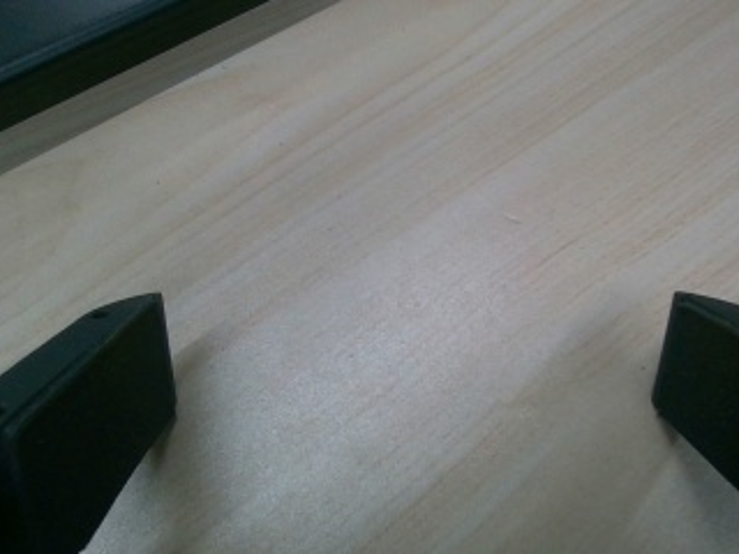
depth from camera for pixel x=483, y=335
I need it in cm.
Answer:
It's roughly 13.4 cm from the lens.
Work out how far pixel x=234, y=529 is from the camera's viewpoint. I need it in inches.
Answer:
Its depth is about 4.5 in.
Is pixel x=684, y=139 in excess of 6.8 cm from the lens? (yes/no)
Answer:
yes
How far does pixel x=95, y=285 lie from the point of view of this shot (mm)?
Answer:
Maybe 141 mm.
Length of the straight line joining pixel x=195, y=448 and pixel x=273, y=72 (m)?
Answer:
About 0.129 m apart.
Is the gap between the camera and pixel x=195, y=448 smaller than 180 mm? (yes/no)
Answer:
yes
